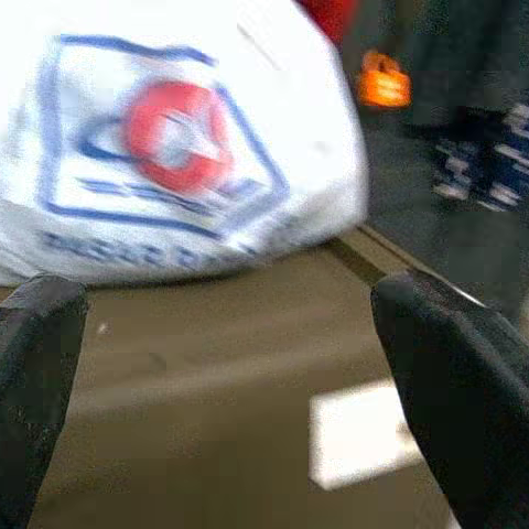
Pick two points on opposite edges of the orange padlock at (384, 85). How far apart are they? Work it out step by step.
Real size ≈ 8.0 cm
Edge pixels: (384, 55), (384, 107)
Size in pixels = 107 - 55 = 52 px
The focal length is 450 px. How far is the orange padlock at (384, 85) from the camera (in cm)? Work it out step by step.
Distance from the camera = focal length × real size / size in pixels = 450 × 8.0 / 52 = 69.2 cm
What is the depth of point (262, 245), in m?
0.30
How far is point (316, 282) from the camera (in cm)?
29.1
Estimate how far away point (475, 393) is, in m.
0.07
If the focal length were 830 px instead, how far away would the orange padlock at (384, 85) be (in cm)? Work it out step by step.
Distance from the camera = focal length × real size / size in pixels = 830 × 8.0 / 52 = 127.7 cm
